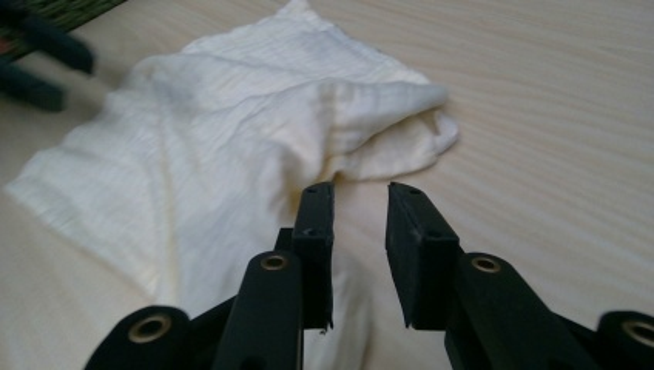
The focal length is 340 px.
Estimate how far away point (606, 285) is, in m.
0.14
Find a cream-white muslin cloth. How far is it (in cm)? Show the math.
Position in the image: (202, 104)
Opposite edges: (81, 247), (378, 53)
Apparent size = sqrt((378 - 81)^2 + (247 - 53)^2) = 355 px
True size ≈ 22.7 cm
Distance = focal length * true size / apparent size = 340 * 22.7 / 355 = 21.7 cm
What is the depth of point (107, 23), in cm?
32.2
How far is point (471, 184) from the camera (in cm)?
17.7
